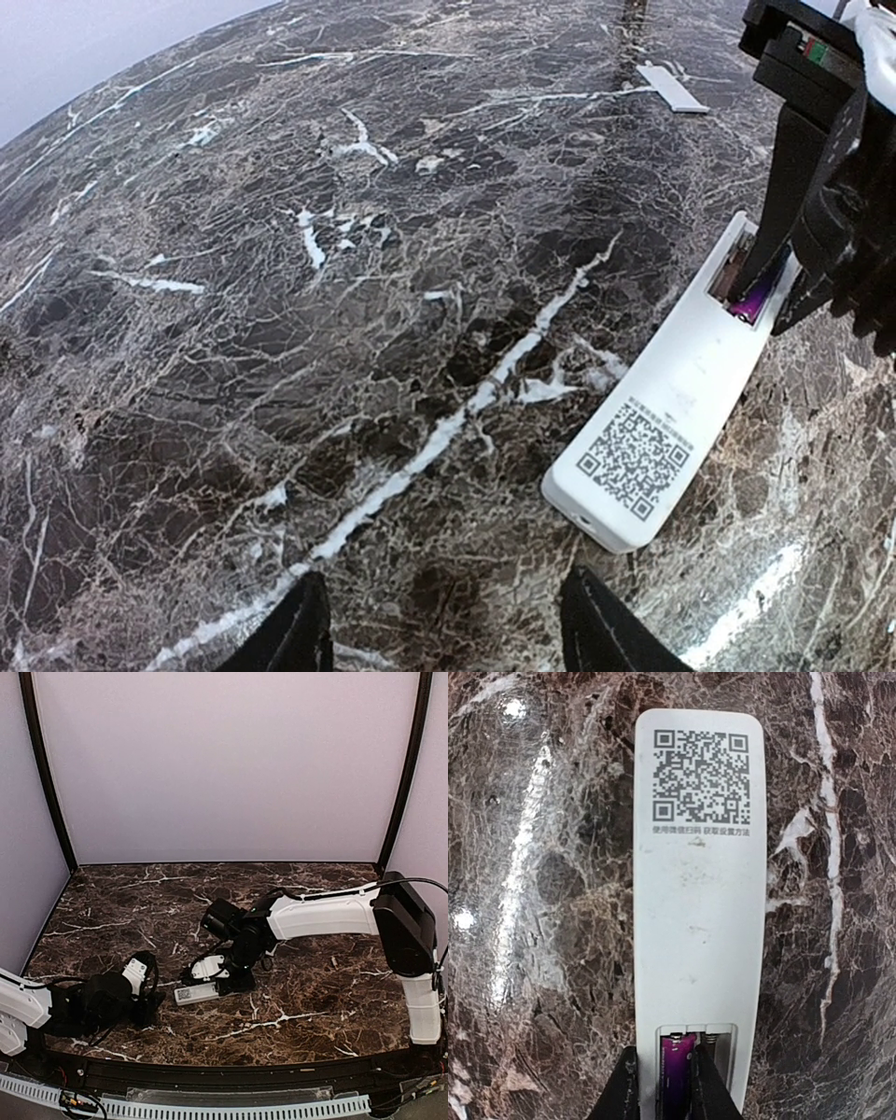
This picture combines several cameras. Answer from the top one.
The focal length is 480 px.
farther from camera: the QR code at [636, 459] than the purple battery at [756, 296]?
no
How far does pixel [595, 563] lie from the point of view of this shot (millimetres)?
128 millimetres
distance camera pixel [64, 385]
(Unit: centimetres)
17.4 centimetres
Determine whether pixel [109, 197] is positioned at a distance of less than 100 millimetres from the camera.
no
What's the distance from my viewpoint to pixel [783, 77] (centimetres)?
9.1 centimetres
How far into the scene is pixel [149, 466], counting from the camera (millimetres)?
153 millimetres
